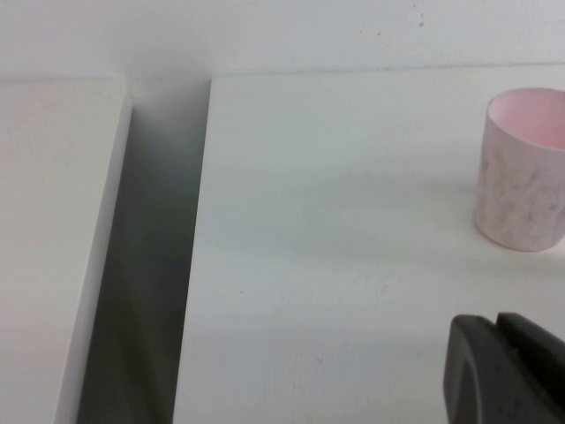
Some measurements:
1. Estimate the camera's range to the pink cup at pixel (523, 168).
0.307 m
2. what is distance of the spot at (392, 168) to the camera
0.431 m
3. Estimate how far from the lens the spot at (248, 246) is.
0.361 m
